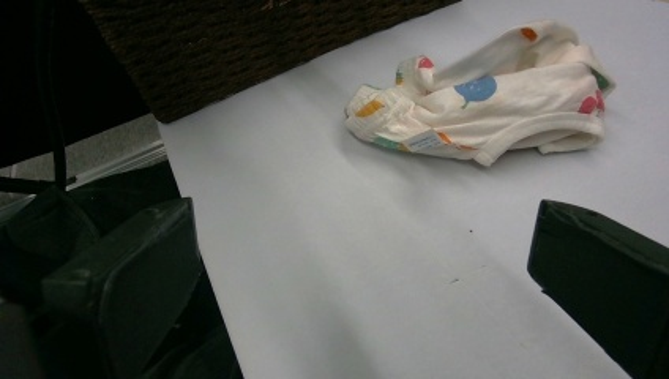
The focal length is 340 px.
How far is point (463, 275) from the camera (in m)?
0.187
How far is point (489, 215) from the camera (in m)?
0.210
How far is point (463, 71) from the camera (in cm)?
24.3
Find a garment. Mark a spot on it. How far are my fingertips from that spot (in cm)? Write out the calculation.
Where the fingertips would meet: pixel (361, 209), depth ≈ 11.2 cm
Garment: pixel (480, 103), depth ≈ 21.5 cm
Forward = object depth - fingertip depth = 21.5 - 11.2 = 10.3 cm
Right of the fingertips ≈ 8.3 cm
Down from the fingertips ≈ -6.0 cm
Total distance = √(forward² + right² + down²) = √(10.3² + 8.3² + (-6.0)²) = 14.5 cm
